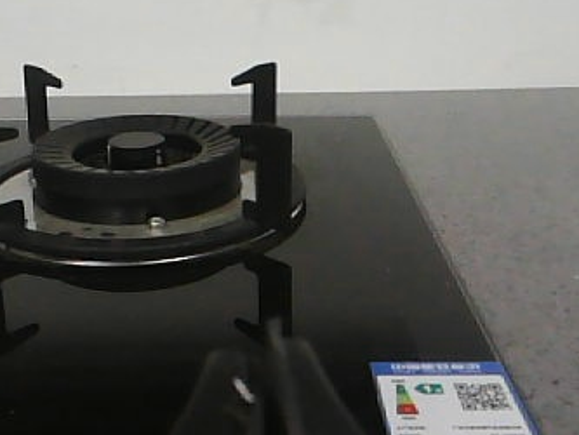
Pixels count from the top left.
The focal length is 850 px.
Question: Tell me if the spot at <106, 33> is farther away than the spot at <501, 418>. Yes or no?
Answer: Yes

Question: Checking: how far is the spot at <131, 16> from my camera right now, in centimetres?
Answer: About 70.0 centimetres.

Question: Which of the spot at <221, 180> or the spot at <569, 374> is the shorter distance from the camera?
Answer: The spot at <569, 374> is closer.

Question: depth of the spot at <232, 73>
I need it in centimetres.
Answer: 72.4 centimetres from the camera.

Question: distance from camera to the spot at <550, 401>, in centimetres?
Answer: 30.1 centimetres.

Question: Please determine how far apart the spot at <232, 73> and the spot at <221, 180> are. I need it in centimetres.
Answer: approx 31.7 centimetres

